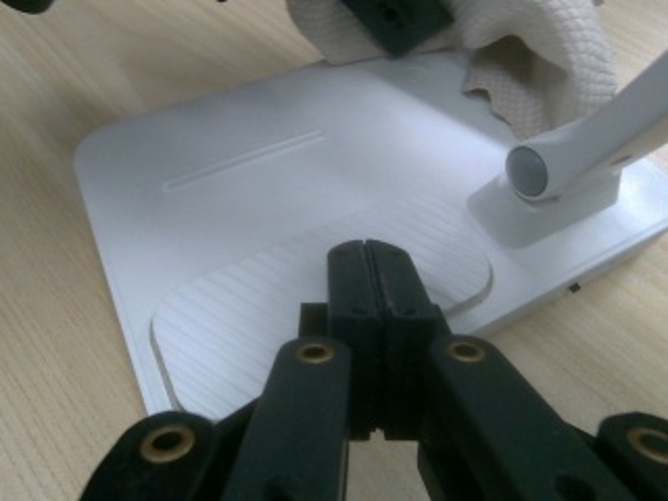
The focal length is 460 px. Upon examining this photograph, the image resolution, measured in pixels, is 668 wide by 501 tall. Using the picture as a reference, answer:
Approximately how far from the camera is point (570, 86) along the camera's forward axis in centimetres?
14.5

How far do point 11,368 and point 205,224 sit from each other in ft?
0.23

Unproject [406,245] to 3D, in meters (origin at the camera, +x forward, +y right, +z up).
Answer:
(0.112, 0.018, 0.001)

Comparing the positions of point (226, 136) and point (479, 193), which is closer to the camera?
point (479, 193)

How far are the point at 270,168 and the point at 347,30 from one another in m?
0.07

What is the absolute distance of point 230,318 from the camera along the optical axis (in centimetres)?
9.5

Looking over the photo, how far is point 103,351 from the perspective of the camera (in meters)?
0.13

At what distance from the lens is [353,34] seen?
16.9 cm

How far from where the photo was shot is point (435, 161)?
0.14m

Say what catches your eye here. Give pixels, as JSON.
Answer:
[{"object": "hinge block", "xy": [552, 203]}]

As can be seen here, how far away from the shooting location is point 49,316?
0.13 m

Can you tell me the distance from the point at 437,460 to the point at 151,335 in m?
0.07

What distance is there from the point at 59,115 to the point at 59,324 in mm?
93

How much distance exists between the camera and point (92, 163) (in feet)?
0.46

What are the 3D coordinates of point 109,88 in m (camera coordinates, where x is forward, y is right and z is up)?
(0.187, -0.094, 0.068)

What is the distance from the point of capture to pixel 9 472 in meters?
0.11

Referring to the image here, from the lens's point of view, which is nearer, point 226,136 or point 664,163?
point 226,136

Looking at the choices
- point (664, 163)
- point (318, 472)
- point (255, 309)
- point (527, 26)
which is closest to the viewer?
point (318, 472)
